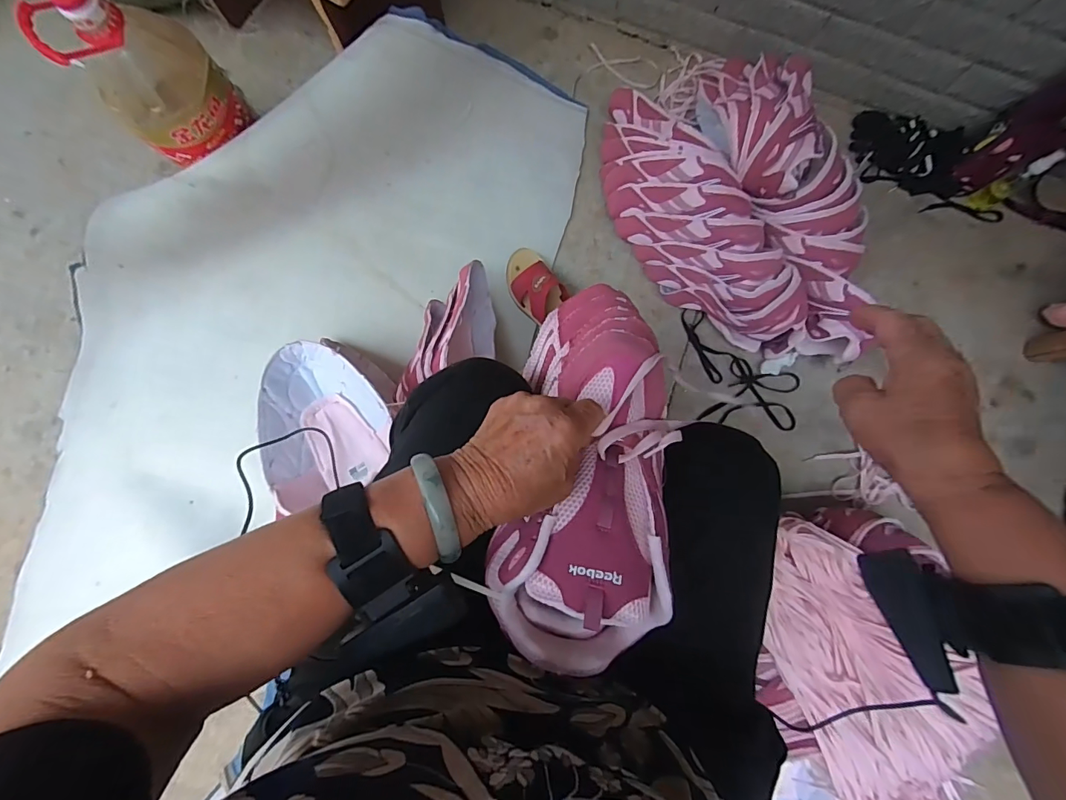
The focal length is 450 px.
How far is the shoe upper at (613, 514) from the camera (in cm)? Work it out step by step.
Edge pixels: (591, 286), (576, 674)
Real size ≈ 30.4 cm
Apparent size = √((591 − 576)² + (674 − 286)²) = 388 px
Depth = focal length × real size ÷ apparent size = 450 × 30.4 ÷ 388 = 35.3 cm
